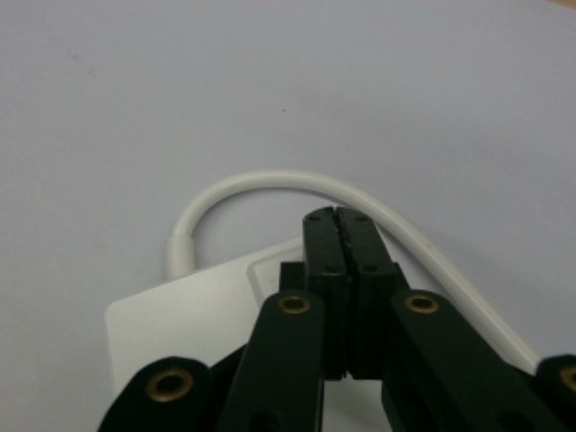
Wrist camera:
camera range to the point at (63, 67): 0.194m
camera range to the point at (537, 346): 0.124m
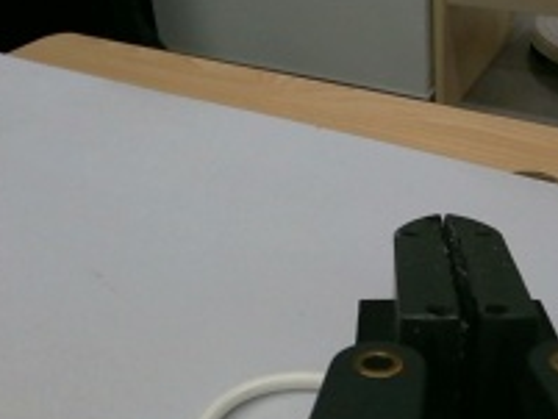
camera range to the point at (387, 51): 1.463m
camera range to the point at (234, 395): 0.249m
